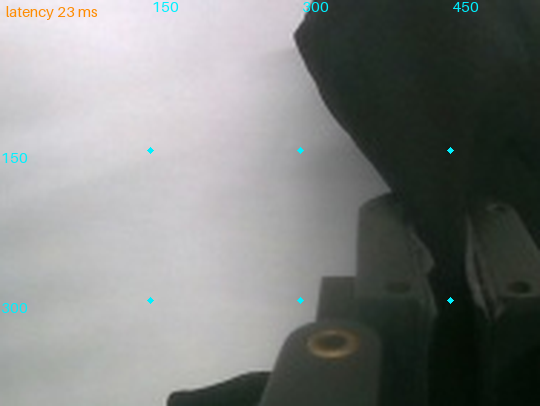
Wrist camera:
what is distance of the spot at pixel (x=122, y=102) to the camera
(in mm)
Looks like 160 millimetres.

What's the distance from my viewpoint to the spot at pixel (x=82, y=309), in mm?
It's 144 millimetres away.

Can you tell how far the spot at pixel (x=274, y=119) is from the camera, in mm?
Somewhere near 161 millimetres.

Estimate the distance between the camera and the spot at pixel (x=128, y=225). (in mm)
The spot at pixel (x=128, y=225) sits about 150 millimetres away.

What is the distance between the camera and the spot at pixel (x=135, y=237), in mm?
That's 149 millimetres.

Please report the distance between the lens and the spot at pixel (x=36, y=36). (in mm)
About 164 millimetres.

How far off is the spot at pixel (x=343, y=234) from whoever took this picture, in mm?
152 millimetres, roughly.

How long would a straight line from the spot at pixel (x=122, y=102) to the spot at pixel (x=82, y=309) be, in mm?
They're about 51 millimetres apart.

